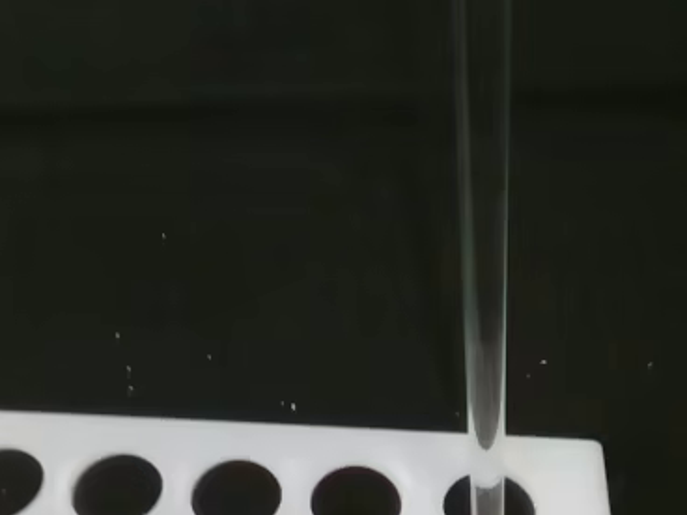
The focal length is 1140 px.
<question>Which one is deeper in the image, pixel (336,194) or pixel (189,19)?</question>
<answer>pixel (189,19)</answer>
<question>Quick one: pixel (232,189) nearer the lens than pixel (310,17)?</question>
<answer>yes</answer>
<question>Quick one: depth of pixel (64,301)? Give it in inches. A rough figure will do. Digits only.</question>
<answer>17</answer>
